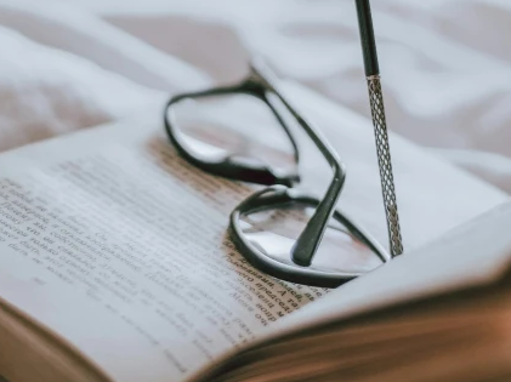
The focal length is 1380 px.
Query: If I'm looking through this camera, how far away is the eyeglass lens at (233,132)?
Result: About 46.1 cm
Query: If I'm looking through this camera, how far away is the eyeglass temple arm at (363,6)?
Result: About 37.4 cm
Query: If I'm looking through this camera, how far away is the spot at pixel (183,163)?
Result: About 42.5 cm
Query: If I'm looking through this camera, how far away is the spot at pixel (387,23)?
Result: About 60.4 cm
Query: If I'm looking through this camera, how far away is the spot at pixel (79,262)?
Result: About 34.9 cm
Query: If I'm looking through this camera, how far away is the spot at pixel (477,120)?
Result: About 51.8 cm
